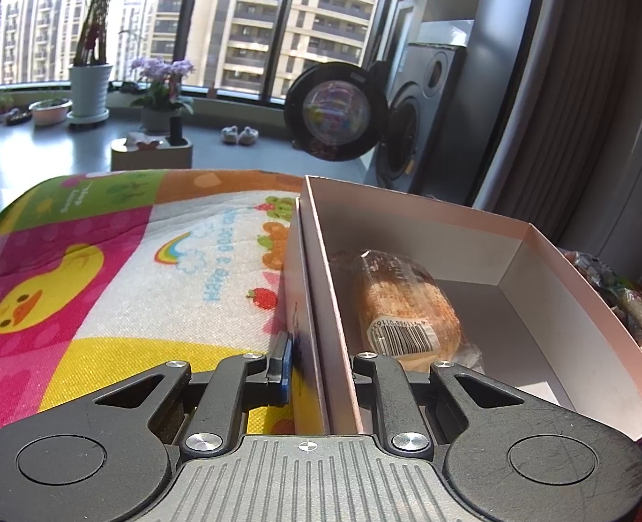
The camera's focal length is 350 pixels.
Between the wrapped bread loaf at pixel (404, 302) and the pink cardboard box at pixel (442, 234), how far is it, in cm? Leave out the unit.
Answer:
8.7
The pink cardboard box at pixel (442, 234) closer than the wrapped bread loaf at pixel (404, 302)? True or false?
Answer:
False.
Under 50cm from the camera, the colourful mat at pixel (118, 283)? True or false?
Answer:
True.
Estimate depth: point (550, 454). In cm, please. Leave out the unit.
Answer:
5.0
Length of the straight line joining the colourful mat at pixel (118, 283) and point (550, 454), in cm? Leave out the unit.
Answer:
24.5
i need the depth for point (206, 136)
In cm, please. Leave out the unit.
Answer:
204.7
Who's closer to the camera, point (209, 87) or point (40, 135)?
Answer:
point (40, 135)
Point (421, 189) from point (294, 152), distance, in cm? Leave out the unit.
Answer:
112.1
